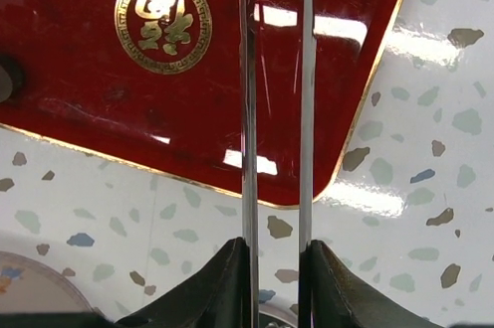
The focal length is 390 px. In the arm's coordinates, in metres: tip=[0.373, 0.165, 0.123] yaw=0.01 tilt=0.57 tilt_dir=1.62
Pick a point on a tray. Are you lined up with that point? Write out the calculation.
Tray: at (131, 77)
Where the gripper would land: (282, 179)
Offset right in the image ≈ -0.089 m
Offset up in the image ≈ 0.063 m
Image right, in the arm's axes = (cos(yaw), sin(yaw)) = (cos(0.01), sin(0.01)) = (1.000, 0.010)
Image up, in the arm's axes = (-sin(yaw), cos(yaw)) = (-0.010, 1.000)
Move = offset right × image right + offset up × image up = -0.089 × (1.000, 0.010) + 0.063 × (-0.010, 1.000) = (-0.090, 0.062) m
Target = tip + move = (0.373, 0.165) + (-0.090, 0.062) = (0.283, 0.227) m
Length of the move = √((-0.090)² + 0.062²) = 0.109 m
Lined up (within 0.02 m)? 0.109 ≥ 0.02, so no
